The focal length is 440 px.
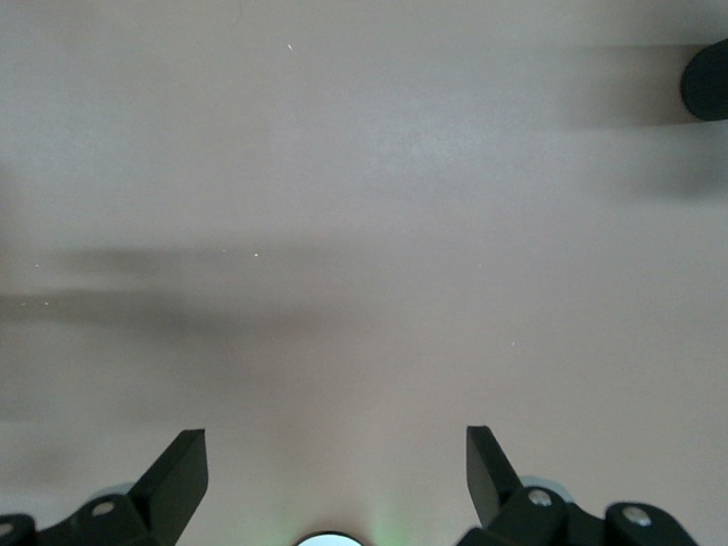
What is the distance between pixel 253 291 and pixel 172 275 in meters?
0.116

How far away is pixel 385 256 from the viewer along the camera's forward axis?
2.017ft

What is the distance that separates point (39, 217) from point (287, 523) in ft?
1.927

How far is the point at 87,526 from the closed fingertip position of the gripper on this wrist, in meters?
0.084

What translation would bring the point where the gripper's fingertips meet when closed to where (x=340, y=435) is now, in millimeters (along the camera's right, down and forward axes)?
(-29, 185, 506)

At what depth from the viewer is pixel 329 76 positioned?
0.567 meters

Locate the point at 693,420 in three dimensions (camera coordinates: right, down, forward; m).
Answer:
(0.499, 0.223, 0.666)

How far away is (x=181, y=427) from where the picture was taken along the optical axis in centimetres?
66.7

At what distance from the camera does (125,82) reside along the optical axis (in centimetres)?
56.7

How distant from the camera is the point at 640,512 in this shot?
0.311 ft

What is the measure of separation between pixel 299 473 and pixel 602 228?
22.71 inches

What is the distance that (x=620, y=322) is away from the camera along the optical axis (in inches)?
24.99

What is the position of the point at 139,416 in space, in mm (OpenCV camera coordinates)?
(-345, 216, 663)

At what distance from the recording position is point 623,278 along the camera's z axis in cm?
62.1

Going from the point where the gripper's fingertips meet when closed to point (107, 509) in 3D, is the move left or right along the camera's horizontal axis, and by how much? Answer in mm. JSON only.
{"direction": "left", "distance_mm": 50}

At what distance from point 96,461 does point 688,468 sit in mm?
925

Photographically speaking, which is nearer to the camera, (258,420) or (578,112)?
(578,112)

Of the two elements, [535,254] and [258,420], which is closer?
[535,254]

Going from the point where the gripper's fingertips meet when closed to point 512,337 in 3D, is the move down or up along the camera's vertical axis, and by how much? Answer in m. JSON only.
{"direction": "down", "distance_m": 0.031}

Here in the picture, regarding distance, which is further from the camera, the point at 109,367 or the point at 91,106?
the point at 109,367

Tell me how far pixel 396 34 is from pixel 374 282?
0.325 meters

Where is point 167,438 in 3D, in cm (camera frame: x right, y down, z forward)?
(-30.5, 25.1, 67.0)

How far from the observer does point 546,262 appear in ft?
2.024

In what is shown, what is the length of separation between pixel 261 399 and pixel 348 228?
289 millimetres

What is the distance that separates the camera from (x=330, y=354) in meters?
0.644
